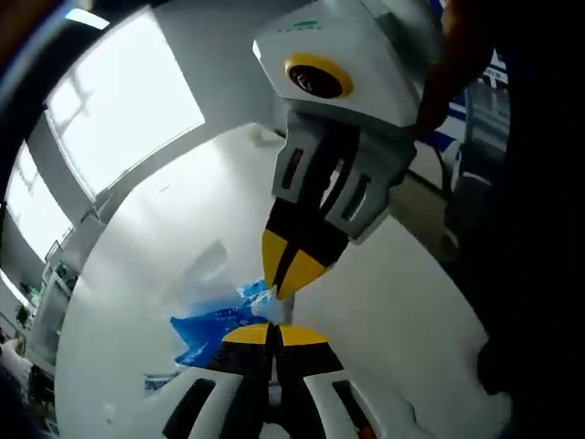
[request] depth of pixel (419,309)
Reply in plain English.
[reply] Approximately 6.6 inches.
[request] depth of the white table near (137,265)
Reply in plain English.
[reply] Approximately 17.7 inches.
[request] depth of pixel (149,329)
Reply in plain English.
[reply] Approximately 10.7 inches.
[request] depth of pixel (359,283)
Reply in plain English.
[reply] Approximately 8.6 inches.
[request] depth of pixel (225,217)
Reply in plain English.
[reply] Approximately 17.0 inches.
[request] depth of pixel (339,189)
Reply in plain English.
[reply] Approximately 4.2 inches.
